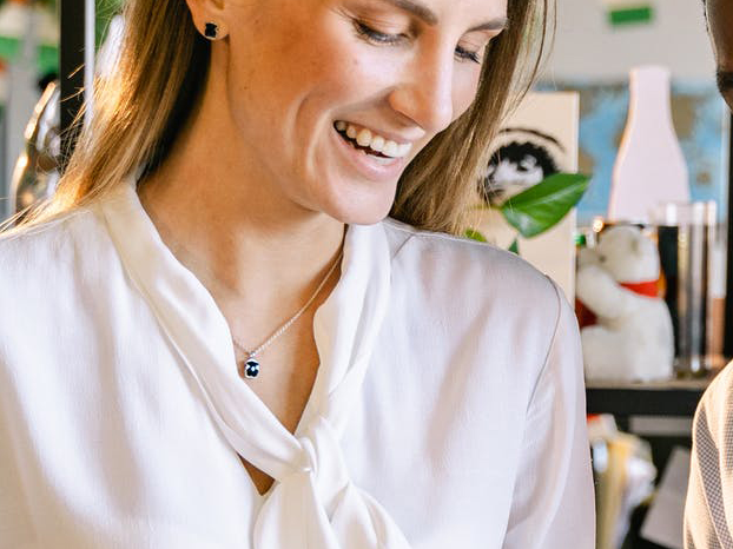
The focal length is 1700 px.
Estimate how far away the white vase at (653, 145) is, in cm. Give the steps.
Endpoints: (648, 66), (648, 223)
True size ≈ 32.8 cm
Apparent size = 223 - 66 = 157 px
Depth = focal length × true size / apparent size = 1700 × 32.8 / 157 = 355.2 cm
